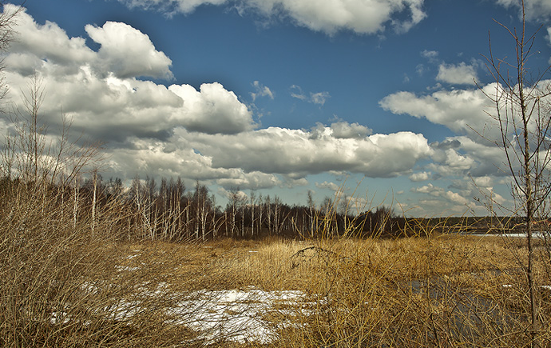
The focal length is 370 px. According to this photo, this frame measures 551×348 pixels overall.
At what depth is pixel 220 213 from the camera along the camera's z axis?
2261 inches

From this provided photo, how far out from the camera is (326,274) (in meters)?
3.95

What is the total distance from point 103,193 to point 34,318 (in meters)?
4.73

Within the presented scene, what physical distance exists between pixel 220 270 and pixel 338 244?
553cm

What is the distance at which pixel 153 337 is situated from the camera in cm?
528

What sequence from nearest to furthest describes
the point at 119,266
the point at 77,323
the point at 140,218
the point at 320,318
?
1. the point at 320,318
2. the point at 77,323
3. the point at 119,266
4. the point at 140,218

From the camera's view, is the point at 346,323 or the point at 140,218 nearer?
the point at 346,323

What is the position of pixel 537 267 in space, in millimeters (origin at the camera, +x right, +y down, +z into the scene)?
(4485, 1611, 6339)

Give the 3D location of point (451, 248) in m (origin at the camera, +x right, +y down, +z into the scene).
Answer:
(1.85, 0.78, 3.88)

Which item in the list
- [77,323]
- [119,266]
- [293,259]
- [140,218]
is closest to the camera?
[77,323]

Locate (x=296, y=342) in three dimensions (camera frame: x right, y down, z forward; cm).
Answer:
(24, 190, 415)

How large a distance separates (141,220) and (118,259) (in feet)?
5.33

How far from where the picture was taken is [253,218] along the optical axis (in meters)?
54.3

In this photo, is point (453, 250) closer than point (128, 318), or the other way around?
point (453, 250)

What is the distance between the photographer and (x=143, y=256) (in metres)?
6.63

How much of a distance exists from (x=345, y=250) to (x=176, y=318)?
3.27 metres

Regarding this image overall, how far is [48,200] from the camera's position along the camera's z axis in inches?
240

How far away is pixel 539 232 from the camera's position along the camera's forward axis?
3724 millimetres

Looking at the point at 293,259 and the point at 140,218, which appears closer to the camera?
the point at 140,218

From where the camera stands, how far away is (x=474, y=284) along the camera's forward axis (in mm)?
5157

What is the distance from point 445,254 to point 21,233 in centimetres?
537

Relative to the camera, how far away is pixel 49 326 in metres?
4.64

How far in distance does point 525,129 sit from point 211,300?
614 cm
